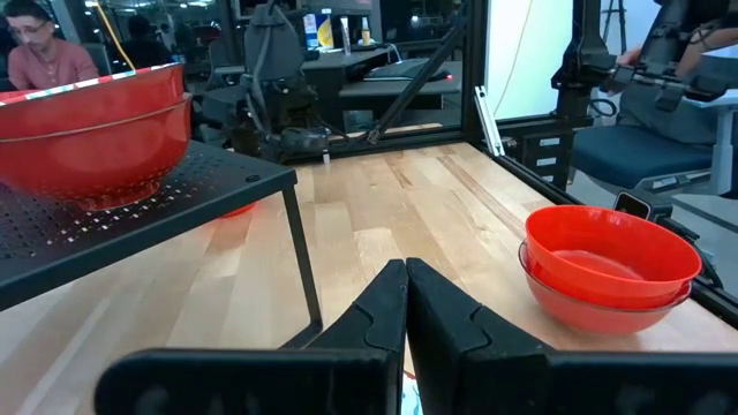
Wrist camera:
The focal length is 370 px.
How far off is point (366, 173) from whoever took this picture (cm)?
67.1 centimetres.
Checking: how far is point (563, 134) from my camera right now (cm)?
82.5 centimetres.
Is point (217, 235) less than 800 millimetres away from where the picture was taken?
Yes.
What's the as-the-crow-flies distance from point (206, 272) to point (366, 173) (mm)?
334 millimetres.
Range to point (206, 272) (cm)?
42.5 centimetres.
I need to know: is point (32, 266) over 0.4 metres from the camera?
No.
